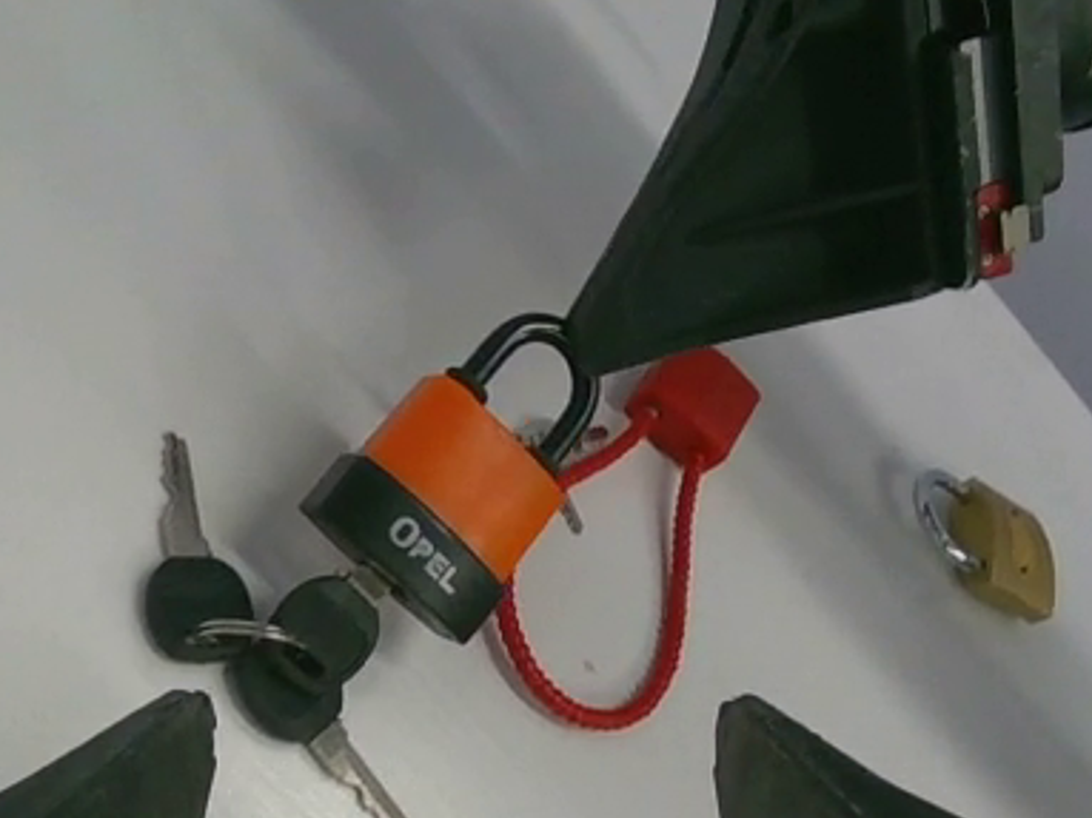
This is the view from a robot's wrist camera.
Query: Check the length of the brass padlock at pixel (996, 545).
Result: around 6.6cm
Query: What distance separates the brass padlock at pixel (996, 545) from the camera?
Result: The camera is 40.7cm from the brass padlock at pixel (996, 545).
